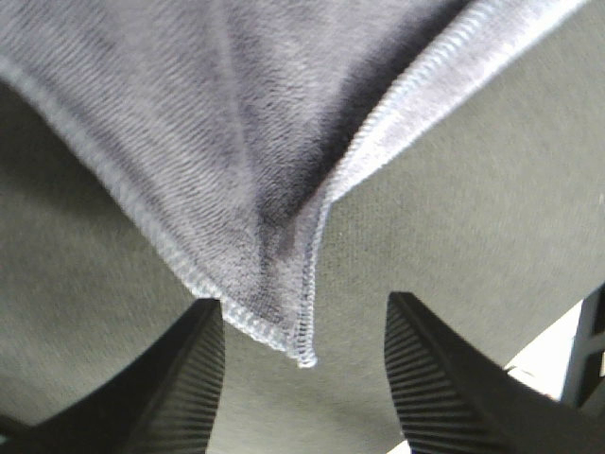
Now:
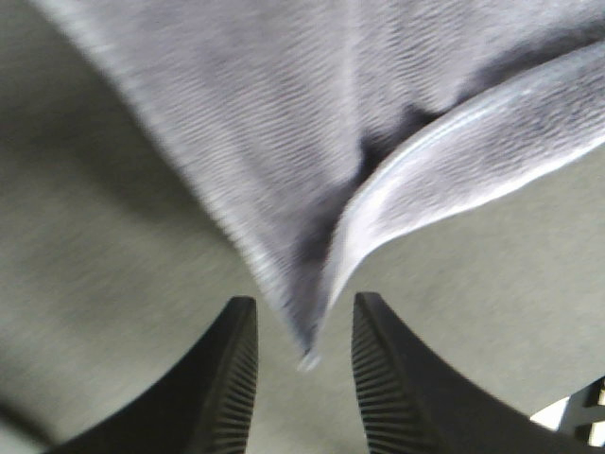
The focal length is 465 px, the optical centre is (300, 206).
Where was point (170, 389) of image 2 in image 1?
on the gripper
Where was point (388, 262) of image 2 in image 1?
[339, 218]
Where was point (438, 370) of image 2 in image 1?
on the gripper
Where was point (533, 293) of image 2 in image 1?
[492, 225]
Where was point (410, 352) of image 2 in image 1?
on the gripper
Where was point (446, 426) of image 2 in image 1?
on the gripper
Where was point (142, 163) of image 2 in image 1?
[64, 159]
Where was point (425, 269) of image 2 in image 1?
[378, 218]
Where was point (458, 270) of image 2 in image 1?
[410, 215]
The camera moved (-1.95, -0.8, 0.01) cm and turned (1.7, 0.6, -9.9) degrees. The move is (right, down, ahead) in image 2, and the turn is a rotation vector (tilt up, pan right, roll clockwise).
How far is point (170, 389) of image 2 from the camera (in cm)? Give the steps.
Same point in image 1: it moves with the camera, so can't triangulate
Depth: about 7.7 cm
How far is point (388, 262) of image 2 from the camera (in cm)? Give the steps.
Same point in image 1: (339, 218)
Lens distortion: small
With the camera's turn undone = (339, 218) rotated by (-1.7, -0.6, 9.9) degrees = (330, 238)
Disparity in x = 330 - 388 = -58 px
Pixels from centre = 330 - 300 = 30 px
Depth = (focal length * move right - pixels from centre * move ahead) / disparity = (465 * (-1.95) - 30 * 0.01) / (-58) = (-906.75 - 0.3) / (-58) = -907.05 / (-58) = 15.6 cm
